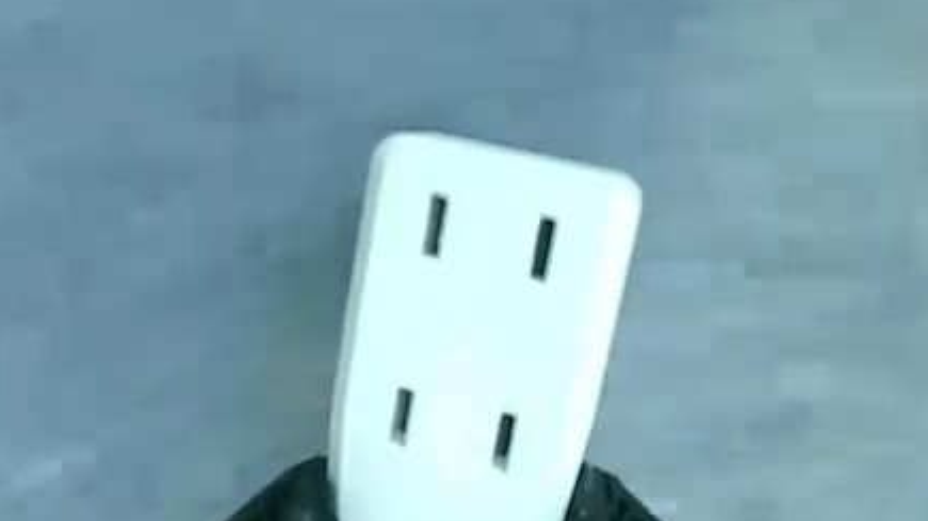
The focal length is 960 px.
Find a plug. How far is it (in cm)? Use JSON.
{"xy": [493, 261], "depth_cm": 10.9}
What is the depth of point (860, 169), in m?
0.130
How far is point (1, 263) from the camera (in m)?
0.136
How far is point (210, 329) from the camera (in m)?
0.139
